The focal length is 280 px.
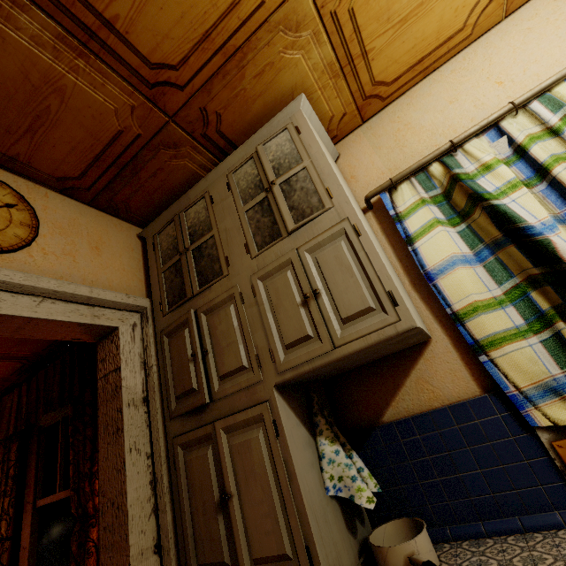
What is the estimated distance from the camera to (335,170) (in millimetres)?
1333

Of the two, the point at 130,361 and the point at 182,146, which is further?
the point at 182,146

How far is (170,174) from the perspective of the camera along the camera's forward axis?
1.75 meters

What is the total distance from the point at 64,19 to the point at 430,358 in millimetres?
2040

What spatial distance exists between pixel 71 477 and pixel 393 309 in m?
2.88

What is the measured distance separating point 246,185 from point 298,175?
0.34 meters

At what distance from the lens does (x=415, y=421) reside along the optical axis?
4.22 feet

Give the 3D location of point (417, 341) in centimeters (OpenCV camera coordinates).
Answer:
(62, 27, 129)

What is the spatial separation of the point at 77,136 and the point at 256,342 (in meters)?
1.35

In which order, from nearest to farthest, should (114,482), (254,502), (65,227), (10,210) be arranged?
(254,502) < (114,482) < (10,210) < (65,227)

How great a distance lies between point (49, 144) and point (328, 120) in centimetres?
152

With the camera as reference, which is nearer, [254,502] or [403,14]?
[254,502]

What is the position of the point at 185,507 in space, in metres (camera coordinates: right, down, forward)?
(-0.43, 0.99, 1.25)

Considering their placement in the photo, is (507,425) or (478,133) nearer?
(507,425)

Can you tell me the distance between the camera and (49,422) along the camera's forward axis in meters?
3.04

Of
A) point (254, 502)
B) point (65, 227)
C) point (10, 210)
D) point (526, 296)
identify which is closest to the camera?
point (254, 502)

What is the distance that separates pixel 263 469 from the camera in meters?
1.09

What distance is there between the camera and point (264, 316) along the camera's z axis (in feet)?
4.17

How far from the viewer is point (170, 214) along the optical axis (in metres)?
1.86

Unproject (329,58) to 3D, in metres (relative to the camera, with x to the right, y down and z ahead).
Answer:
(0.24, -1.14, 1.45)

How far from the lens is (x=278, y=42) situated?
132 centimetres

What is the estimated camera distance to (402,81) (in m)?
1.67

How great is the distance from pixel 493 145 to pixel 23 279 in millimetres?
2260
